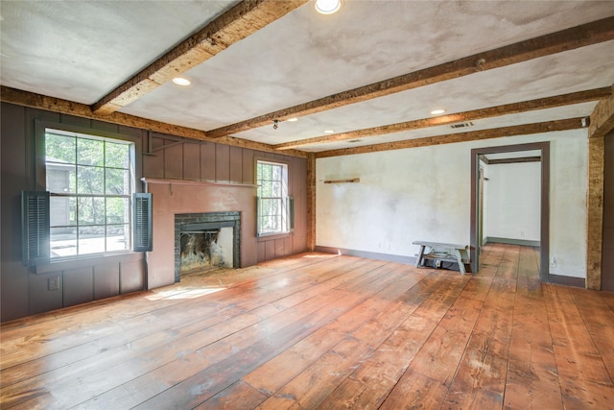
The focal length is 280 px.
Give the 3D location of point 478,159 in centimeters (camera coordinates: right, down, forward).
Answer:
(302, -79, 488)

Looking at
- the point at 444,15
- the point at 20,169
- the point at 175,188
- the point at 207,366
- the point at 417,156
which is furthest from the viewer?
the point at 417,156

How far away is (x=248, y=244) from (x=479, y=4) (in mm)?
4747

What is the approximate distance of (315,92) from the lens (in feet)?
9.72

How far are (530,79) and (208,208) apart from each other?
4494 millimetres

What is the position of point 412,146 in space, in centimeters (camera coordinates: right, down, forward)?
(207, -115, 544)

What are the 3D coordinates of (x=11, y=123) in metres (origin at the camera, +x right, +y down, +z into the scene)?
(-3.14, -0.87, 2.94)

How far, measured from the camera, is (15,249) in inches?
117

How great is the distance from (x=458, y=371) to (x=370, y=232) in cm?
400

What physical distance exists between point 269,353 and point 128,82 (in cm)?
279

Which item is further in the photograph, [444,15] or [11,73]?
[11,73]

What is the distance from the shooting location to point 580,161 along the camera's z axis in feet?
13.4

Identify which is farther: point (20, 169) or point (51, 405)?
point (20, 169)

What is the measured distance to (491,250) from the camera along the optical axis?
7.04 meters

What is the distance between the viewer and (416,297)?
12.1 feet

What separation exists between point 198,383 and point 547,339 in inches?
121

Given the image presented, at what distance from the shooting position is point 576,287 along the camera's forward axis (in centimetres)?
407

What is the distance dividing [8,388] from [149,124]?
3162 millimetres

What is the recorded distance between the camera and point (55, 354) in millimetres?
2307

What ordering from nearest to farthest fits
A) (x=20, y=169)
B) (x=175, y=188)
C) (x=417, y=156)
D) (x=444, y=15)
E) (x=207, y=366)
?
(x=444, y=15) → (x=207, y=366) → (x=20, y=169) → (x=175, y=188) → (x=417, y=156)

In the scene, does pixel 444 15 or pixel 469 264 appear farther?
pixel 469 264

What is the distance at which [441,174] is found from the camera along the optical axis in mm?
5160

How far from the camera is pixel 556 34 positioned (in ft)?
6.15
